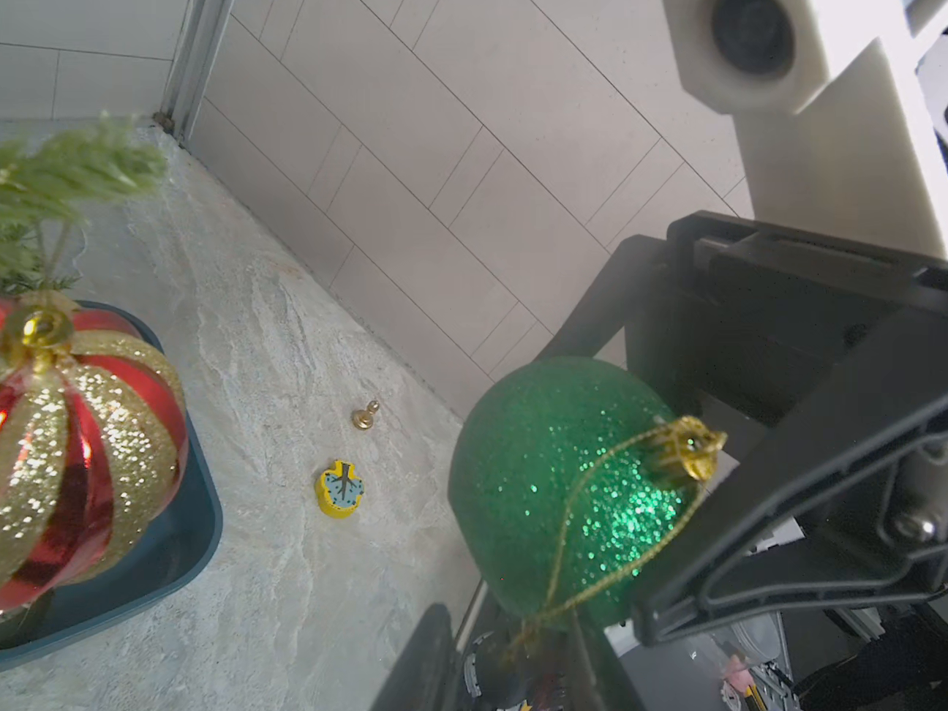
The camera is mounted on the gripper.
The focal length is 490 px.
in the photo, which way should the gripper shift sideways to get out of the way of the green glitter ornament seen at 566,406?
left

Would moving right or moving left take the gripper away from the red-and-gold ornament seen at 11,439?
right

Does 0.009 metres of forward motion overshoot the red-and-gold ornament seen at 11,439, in terms of where the gripper's fingertips end up?
no

